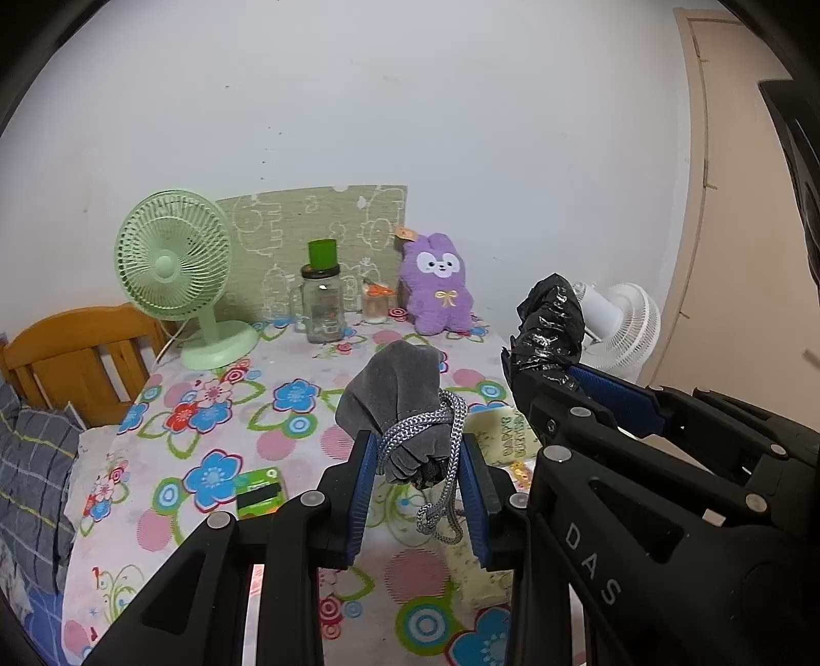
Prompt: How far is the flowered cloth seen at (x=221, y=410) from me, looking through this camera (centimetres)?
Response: 40.2

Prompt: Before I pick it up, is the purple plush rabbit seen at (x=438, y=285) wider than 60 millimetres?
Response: Yes.

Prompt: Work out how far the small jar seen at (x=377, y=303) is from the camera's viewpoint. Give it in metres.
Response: 0.629

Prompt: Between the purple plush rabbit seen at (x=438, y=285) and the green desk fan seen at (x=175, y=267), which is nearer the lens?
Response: green desk fan

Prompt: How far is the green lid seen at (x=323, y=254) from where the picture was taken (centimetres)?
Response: 50.3

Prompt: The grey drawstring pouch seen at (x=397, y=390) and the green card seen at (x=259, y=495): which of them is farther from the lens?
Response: green card

